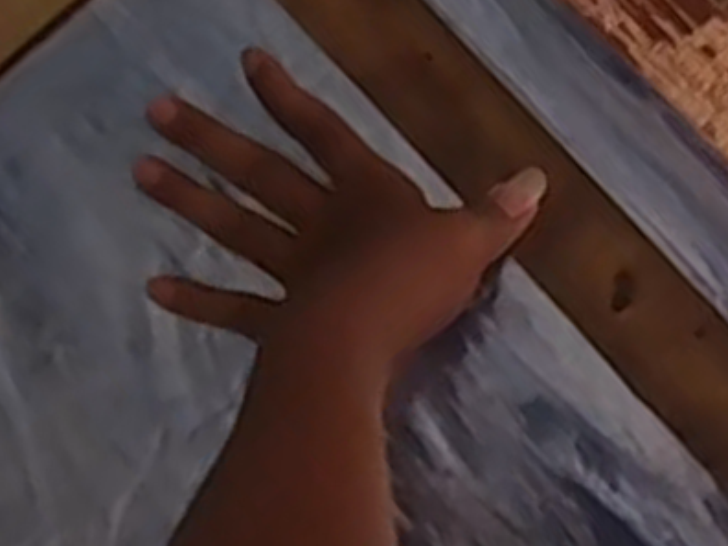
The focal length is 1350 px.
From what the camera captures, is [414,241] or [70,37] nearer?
[414,241]

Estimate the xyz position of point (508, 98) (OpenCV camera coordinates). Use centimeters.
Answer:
(6.3, -7.6, 58.6)

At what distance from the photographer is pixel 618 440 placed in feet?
1.83

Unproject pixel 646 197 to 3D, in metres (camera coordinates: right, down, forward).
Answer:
(0.119, -0.032, 0.566)

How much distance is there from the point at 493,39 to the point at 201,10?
0.13m

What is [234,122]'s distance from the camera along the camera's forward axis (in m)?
0.59

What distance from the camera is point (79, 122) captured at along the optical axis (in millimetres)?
604

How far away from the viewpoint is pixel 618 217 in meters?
0.57

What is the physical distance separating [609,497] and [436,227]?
13.8 centimetres

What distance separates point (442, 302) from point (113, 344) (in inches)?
6.35

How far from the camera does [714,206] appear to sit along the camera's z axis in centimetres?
55.9

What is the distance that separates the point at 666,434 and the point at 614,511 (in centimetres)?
3.8

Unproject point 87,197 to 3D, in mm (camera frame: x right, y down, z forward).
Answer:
(-118, -33, 598)

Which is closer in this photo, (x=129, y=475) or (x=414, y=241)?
(x=414, y=241)

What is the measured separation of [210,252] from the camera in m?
0.59

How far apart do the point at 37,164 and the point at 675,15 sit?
0.29m

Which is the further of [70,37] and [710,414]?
[70,37]

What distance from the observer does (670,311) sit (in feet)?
1.84

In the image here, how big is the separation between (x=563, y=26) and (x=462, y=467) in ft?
0.64

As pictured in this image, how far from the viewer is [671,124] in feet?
1.86

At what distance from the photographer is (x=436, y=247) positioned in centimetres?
51.1
